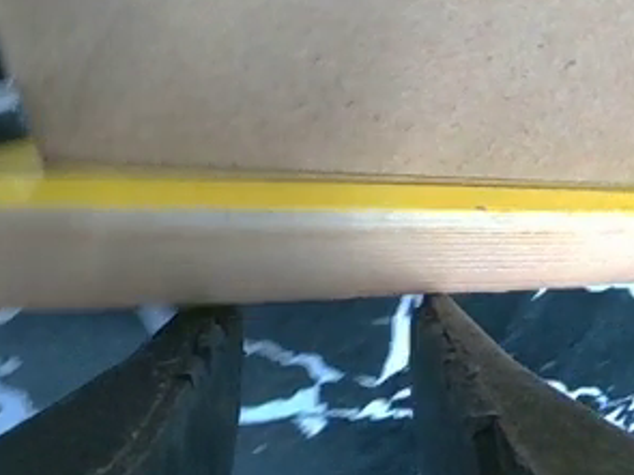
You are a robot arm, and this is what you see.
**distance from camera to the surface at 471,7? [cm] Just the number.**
13.1

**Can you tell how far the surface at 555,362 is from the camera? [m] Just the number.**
0.200

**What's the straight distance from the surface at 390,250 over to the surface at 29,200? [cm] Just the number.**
5.6

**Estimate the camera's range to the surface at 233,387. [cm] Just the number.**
14.6

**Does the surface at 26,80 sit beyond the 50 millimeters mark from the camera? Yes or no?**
yes

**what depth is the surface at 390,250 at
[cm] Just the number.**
14.7

